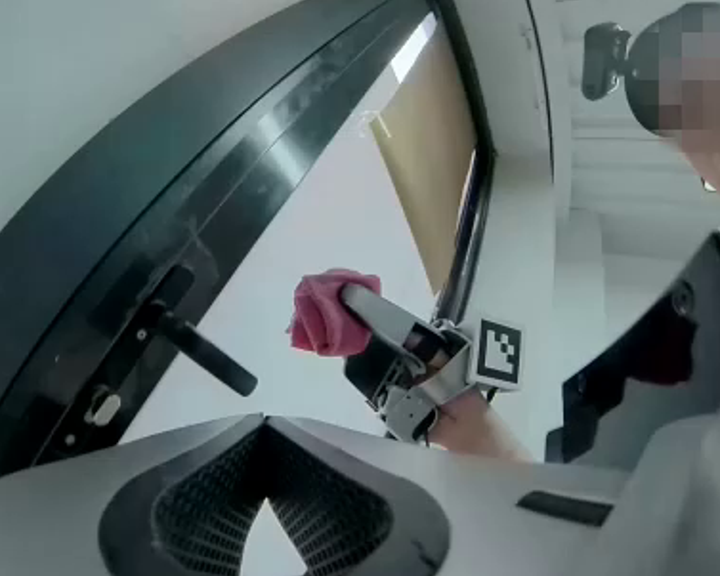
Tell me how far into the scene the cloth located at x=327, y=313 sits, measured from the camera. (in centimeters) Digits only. 27.9
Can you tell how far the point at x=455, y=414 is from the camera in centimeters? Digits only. 27.9
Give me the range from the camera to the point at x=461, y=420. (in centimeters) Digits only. 27.9
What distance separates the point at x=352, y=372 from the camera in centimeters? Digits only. 31.1
